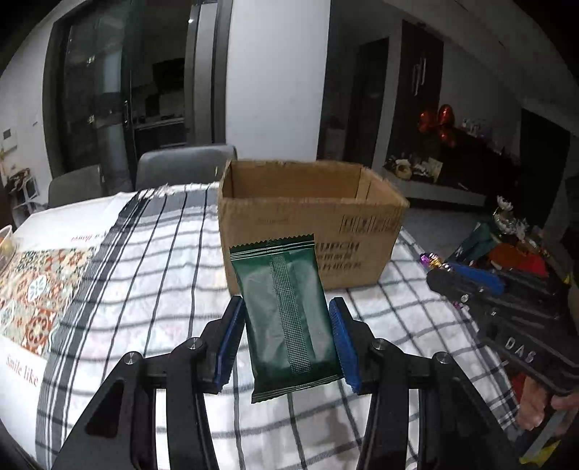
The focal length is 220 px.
**What margin of depth does the surface at (441, 144) have over the surface at (215, 359)? Answer in centimetres.**
193.1

**The surface at (302, 208) is it farther from camera than the surface at (279, 121)? (yes/no)**
No

**From the camera, how far is the surface at (306, 128)? Answer in centimetres.**
127.8

**Estimate depth: the surface at (264, 97). Answer in centimetres.**
111.0

**how far away is the surface at (304, 174) from the camera in this shot
Answer in centimetres.**
35.4

**Please determine how far apart the surface at (279, 121) and the surface at (264, 97) are. Answer in centimetres.**
18.5

